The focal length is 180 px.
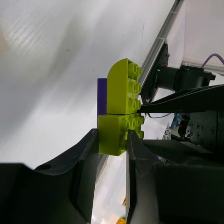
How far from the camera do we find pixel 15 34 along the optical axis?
6.59 inches

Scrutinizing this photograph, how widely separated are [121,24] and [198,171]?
324 millimetres

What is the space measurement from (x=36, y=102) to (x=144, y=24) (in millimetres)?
303

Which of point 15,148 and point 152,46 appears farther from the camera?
point 152,46

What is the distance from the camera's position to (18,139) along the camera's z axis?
0.199 m

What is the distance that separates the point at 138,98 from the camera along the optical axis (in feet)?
1.502

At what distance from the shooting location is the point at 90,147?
10.7 centimetres

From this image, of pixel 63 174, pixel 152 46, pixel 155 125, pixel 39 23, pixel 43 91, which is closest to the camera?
pixel 63 174

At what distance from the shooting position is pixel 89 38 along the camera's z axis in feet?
0.835

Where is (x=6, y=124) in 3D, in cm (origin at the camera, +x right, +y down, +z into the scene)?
(-10.4, 1.2, 18.3)

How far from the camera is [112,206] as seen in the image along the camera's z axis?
20.81 inches

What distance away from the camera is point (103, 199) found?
1.473 ft

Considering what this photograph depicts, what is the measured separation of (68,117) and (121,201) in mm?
455

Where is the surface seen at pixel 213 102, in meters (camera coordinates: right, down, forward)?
(0.077, -0.007, 0.136)

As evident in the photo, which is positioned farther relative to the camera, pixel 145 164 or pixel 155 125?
pixel 155 125

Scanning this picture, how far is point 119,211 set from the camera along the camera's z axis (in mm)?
608

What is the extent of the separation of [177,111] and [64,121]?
0.508 feet
